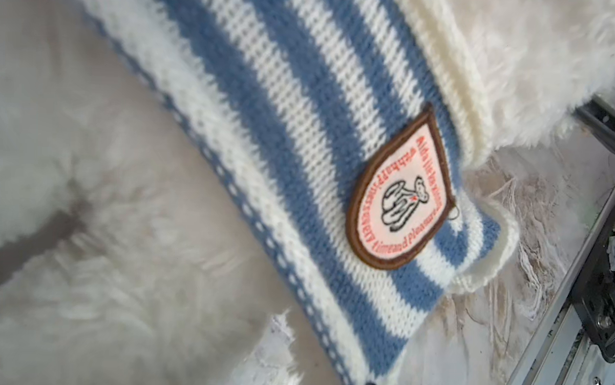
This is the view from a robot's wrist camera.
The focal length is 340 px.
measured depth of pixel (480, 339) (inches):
8.8
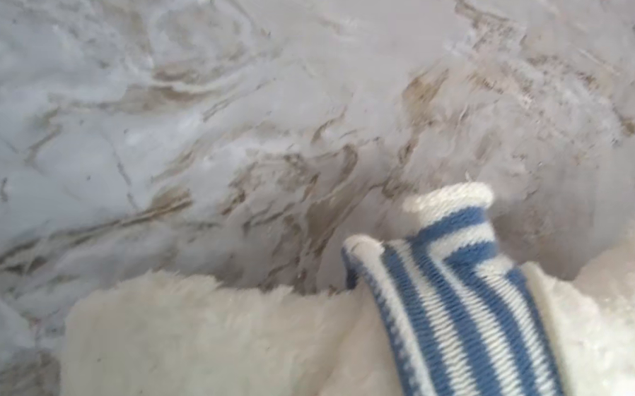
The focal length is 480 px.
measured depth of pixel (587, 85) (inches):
16.0
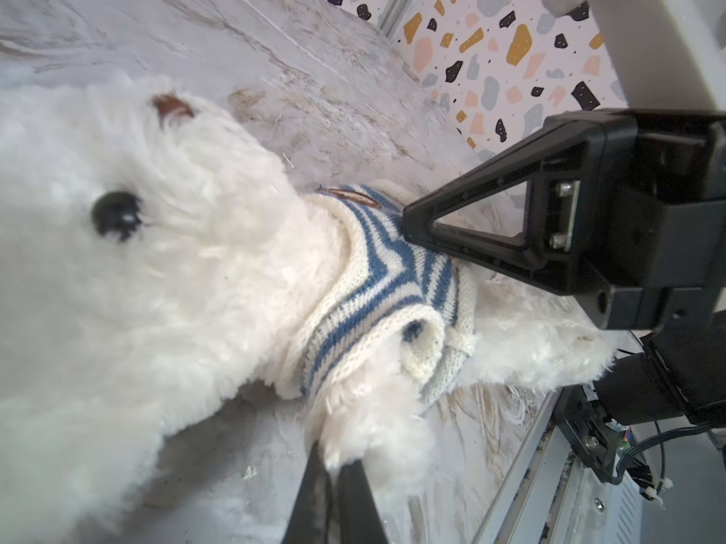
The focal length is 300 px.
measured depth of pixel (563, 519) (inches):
10.1
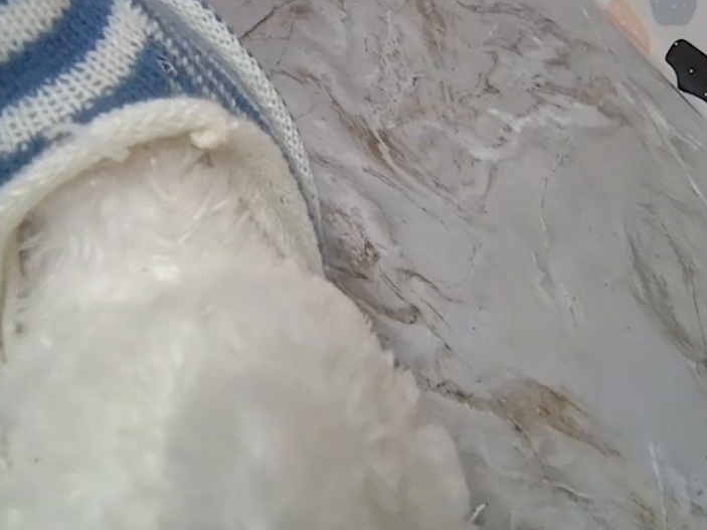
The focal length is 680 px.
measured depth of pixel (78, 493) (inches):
4.2
